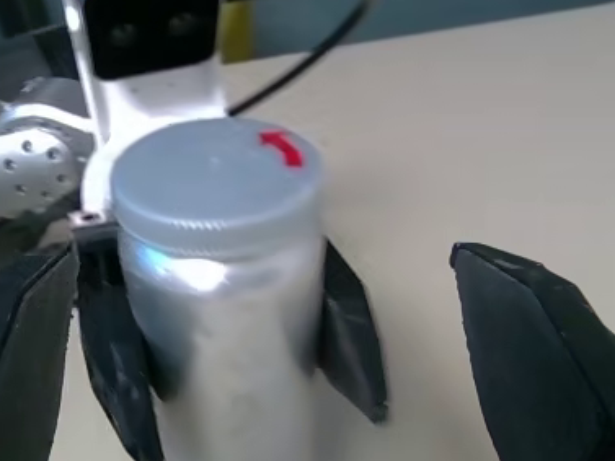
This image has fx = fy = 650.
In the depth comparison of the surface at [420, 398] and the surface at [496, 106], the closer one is the surface at [420, 398].
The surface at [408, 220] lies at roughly 44.3 centimeters from the camera.
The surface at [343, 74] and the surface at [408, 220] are 28.2 centimeters apart.
